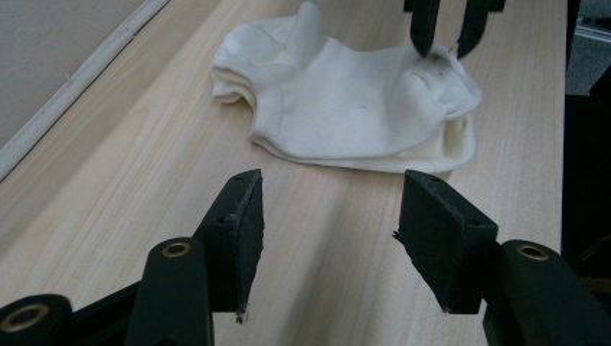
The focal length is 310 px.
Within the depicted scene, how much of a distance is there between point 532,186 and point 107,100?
0.826 feet

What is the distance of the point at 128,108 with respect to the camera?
19.1 centimetres

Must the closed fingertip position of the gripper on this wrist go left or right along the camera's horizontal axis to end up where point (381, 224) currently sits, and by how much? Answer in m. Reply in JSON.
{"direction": "right", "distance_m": 0.028}

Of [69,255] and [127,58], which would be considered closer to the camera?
[69,255]

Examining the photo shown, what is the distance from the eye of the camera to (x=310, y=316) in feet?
0.458

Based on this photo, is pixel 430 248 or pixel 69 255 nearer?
pixel 430 248

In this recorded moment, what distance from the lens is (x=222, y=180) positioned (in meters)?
0.169

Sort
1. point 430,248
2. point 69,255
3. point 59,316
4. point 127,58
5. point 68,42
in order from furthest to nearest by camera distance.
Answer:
point 127,58 > point 68,42 > point 69,255 > point 430,248 > point 59,316

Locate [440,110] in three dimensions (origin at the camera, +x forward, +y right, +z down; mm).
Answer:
(146, 63, -30)

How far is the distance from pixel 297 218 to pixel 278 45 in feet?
0.368

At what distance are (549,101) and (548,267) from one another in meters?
0.174

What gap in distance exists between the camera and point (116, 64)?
20.7cm

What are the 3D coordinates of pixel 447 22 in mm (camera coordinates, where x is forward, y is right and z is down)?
(220, 101, -107)

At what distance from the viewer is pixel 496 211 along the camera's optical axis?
16.0 cm

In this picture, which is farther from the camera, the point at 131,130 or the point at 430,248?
the point at 131,130

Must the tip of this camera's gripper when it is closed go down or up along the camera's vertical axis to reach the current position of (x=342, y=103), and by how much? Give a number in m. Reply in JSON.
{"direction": "up", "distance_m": 0.050}

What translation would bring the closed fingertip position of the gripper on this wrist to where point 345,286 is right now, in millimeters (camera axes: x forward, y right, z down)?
(31, 9, 45)

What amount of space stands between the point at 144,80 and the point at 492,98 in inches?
8.61

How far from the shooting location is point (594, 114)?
300mm

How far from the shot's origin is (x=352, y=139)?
175 mm

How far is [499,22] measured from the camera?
220 millimetres

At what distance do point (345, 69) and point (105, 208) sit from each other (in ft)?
0.524

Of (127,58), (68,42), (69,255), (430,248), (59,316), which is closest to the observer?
(59,316)

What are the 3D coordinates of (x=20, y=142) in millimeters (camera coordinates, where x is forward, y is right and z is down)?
(173, -159, -17)

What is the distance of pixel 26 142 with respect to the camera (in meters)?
0.175

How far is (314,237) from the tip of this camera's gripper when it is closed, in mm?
48

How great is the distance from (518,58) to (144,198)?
246mm
